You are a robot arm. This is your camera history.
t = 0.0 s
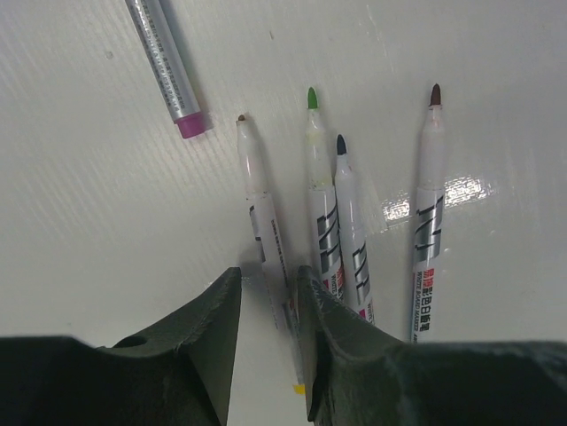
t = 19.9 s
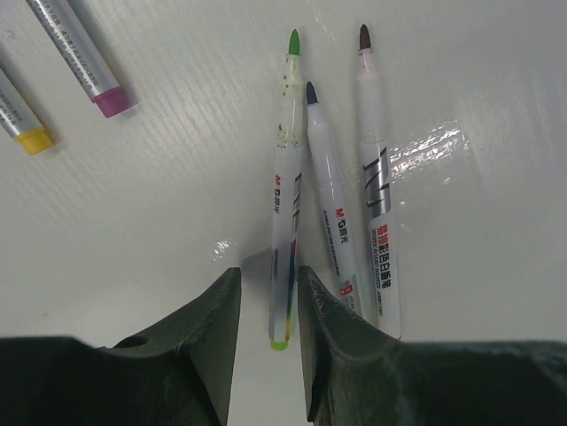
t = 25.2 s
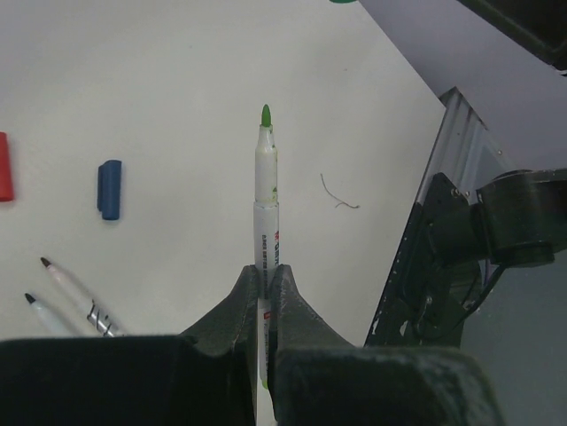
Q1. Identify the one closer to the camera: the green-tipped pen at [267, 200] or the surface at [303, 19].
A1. green-tipped pen at [267, 200]

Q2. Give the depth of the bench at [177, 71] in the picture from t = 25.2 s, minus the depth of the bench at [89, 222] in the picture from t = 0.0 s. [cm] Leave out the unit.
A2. 14.6

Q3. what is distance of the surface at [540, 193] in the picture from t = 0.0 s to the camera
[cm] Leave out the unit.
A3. 12.9

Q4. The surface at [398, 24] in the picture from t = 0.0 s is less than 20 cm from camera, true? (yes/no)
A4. yes

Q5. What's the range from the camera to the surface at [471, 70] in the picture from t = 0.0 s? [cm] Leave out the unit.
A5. 11.6

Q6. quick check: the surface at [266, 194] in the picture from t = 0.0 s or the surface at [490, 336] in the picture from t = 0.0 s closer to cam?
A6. surface at [266, 194] in the picture from t = 0.0 s

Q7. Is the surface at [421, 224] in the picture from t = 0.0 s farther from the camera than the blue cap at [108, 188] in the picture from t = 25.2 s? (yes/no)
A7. no

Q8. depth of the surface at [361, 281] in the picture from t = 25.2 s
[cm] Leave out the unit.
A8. 35.0

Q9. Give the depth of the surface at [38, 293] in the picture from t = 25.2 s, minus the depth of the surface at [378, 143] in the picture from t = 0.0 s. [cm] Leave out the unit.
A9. 7.5

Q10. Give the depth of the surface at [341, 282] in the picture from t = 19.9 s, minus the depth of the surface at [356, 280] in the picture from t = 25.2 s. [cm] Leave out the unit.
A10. -19.8

